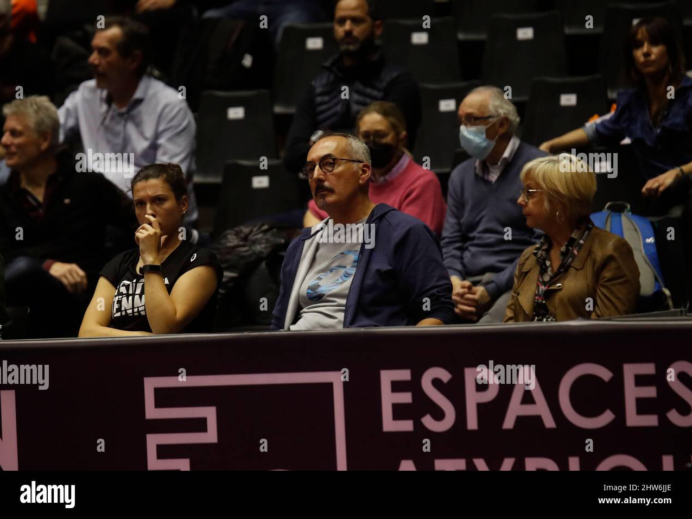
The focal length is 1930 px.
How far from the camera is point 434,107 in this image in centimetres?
973

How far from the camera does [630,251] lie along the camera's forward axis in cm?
612

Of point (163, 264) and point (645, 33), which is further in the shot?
point (645, 33)

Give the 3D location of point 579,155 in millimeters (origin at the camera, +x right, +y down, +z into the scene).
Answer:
(965, -430, 7985)

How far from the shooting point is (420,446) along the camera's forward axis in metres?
4.72

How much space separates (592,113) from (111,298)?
363 cm

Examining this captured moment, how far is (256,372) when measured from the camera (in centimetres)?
482

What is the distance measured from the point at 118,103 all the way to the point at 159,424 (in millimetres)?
4897

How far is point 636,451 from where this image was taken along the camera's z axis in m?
4.56

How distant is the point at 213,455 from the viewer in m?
4.90

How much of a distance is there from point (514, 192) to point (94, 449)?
3.14 metres

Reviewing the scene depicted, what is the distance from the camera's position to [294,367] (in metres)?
4.81

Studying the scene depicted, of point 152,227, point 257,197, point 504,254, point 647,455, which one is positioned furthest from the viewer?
point 257,197

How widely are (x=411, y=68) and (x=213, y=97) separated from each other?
3.67 ft

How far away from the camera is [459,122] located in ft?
28.7

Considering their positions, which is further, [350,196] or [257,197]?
[257,197]

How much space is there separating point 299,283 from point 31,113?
7.89 feet

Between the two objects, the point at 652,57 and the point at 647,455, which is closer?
the point at 647,455

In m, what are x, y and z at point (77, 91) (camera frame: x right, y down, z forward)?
(-1.36, -0.85, 9.82)

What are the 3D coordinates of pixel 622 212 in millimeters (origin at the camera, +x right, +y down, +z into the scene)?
(1046, -178, 7313)

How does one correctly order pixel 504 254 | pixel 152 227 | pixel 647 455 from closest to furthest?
pixel 647 455
pixel 152 227
pixel 504 254

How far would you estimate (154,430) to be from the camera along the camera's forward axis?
4.92 meters

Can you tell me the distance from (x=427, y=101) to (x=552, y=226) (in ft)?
11.5
